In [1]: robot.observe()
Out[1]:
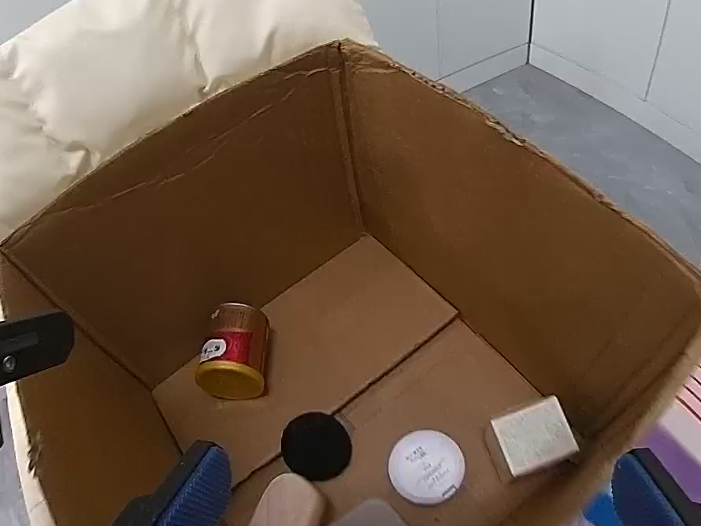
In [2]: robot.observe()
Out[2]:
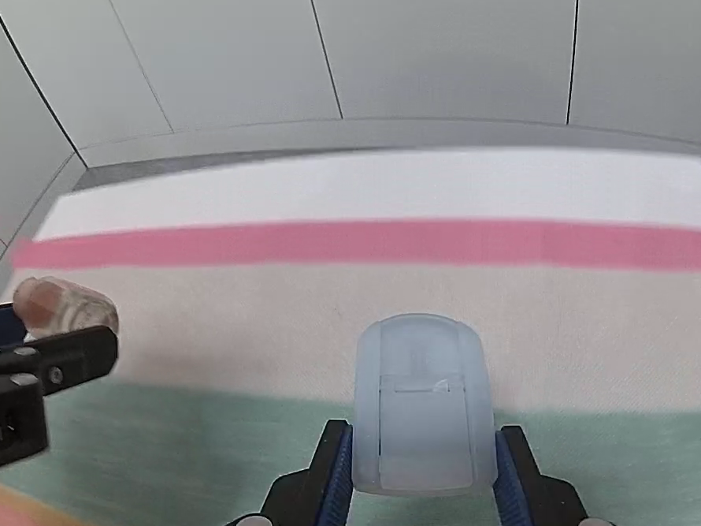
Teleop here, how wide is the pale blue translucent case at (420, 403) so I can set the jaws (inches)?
approx. 1.4 inches
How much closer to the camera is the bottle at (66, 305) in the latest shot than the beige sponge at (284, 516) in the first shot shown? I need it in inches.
6.1 inches
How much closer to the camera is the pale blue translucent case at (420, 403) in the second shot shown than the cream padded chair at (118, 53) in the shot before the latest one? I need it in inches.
8.6 inches
